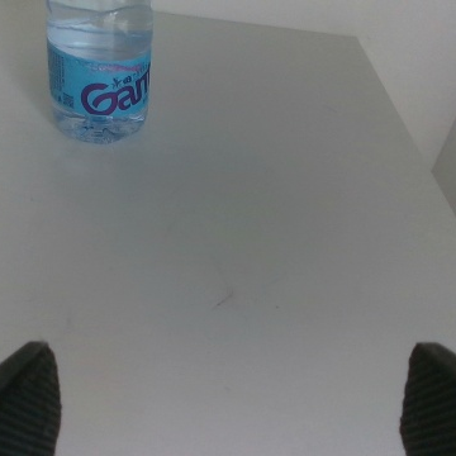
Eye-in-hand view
Prompt: Align with the bottle: left or right?
Response: left

Prompt: Measure how far the bottle sits above or below the gripper's centerline in the wrist view. Measure in cm.
Response: 6.7cm up

